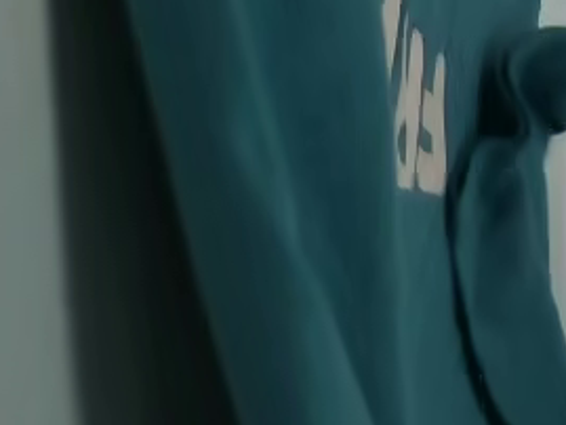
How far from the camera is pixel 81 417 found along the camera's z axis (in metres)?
0.206

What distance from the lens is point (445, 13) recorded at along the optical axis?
0.446m

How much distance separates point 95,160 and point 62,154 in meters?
0.011

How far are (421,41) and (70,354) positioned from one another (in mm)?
242

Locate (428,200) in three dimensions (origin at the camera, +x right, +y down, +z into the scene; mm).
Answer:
(47, -4, 432)

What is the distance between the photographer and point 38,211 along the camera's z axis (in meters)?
0.192

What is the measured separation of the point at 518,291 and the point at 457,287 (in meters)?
0.037

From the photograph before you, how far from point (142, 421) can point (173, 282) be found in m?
0.028

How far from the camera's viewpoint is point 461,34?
0.472m

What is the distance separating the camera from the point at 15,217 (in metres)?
0.186

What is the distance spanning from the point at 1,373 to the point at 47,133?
0.038 meters

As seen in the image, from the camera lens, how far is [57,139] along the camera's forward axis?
198mm

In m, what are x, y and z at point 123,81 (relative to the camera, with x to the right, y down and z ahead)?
(-0.027, -0.023, 0.219)

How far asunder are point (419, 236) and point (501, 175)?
0.283ft

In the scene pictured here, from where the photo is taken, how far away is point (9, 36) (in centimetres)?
18.4

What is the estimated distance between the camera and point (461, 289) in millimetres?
476

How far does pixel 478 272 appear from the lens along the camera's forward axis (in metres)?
0.491

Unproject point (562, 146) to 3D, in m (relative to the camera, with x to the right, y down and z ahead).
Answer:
(0.163, -0.038, 0.790)
